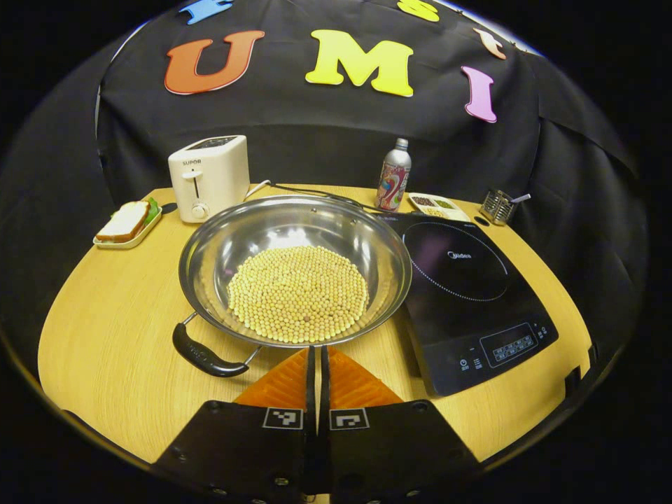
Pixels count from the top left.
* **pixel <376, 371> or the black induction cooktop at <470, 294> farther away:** the black induction cooktop at <470, 294>
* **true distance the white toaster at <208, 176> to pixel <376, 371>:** 40cm
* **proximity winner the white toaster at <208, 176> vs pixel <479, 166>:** the white toaster at <208, 176>
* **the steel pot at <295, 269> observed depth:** 29cm
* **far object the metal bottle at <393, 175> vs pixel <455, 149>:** pixel <455, 149>
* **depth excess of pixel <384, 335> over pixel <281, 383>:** 14cm
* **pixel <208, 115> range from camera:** 46cm
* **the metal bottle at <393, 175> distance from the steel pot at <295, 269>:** 31cm
